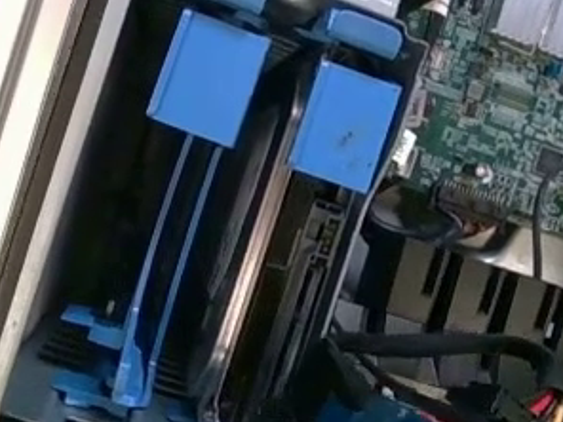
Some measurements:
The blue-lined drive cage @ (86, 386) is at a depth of 20 centimetres.
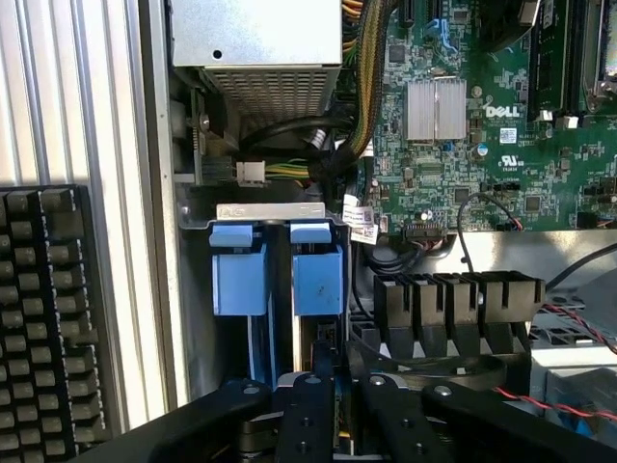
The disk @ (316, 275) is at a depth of 16 centimetres.
